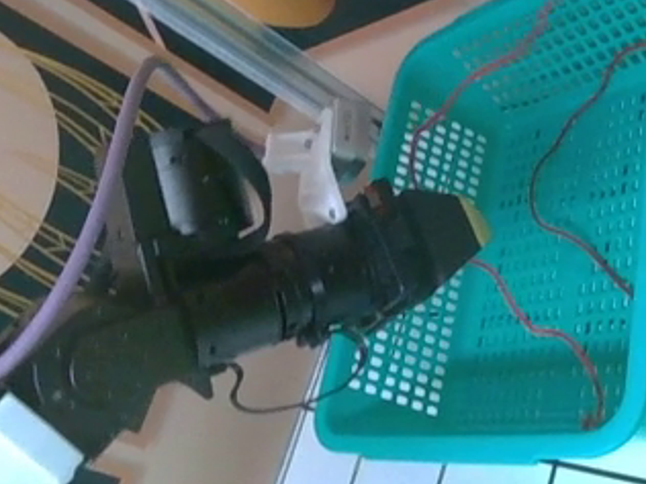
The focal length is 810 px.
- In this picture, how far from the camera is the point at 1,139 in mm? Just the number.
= 717
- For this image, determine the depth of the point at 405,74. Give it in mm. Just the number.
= 676
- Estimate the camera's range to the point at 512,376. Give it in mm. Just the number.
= 579
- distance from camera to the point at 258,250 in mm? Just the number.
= 419
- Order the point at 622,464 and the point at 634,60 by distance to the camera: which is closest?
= point at 622,464
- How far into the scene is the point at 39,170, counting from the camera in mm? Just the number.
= 734
